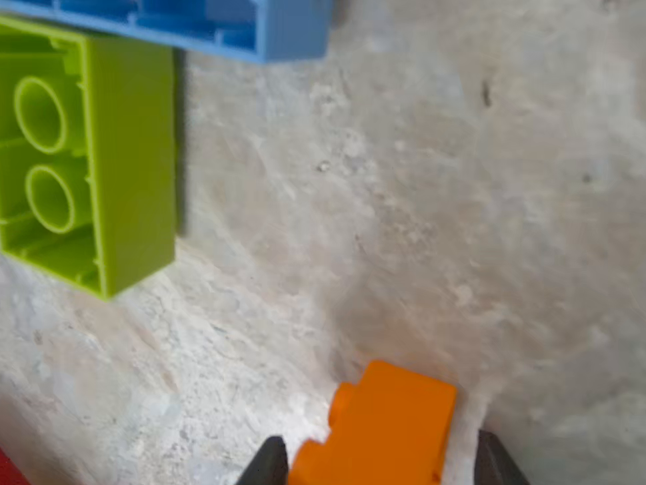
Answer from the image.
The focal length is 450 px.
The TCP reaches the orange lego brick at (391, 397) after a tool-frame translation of 0.3 cm to the right, 1.3 cm up and 0.2 cm forward.
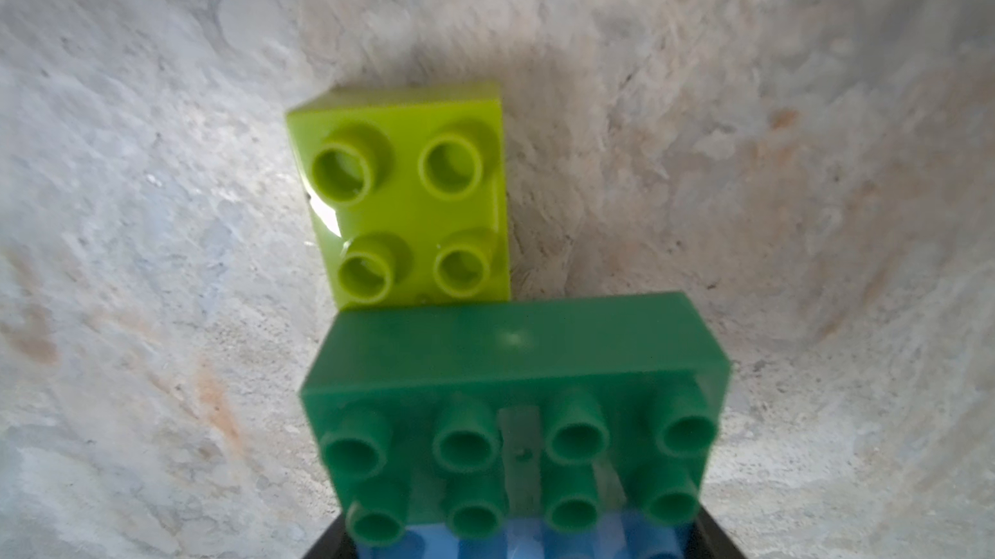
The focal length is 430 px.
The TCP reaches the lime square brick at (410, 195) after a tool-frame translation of 1.6 cm to the left, 6.8 cm up and 0.1 cm back.
